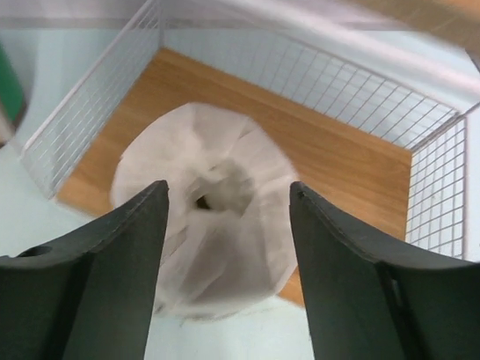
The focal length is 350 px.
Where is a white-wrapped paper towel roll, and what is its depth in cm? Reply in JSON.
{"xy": [207, 227], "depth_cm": 16.7}
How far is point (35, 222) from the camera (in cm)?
26.6
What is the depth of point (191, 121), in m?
0.190
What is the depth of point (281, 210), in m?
0.175
